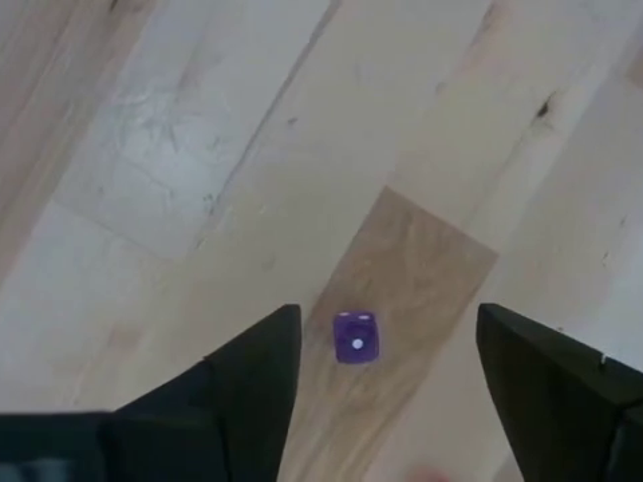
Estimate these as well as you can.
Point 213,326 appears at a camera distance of 14 centimeters.
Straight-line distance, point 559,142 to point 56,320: 17 centimeters.
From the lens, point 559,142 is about 14 centimeters away.
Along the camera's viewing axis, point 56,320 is 14 centimeters out.
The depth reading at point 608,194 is 14 centimeters.
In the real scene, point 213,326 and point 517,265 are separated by 10 centimeters, point to point.
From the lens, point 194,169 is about 14 centimeters away.
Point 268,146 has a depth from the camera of 14 centimeters.
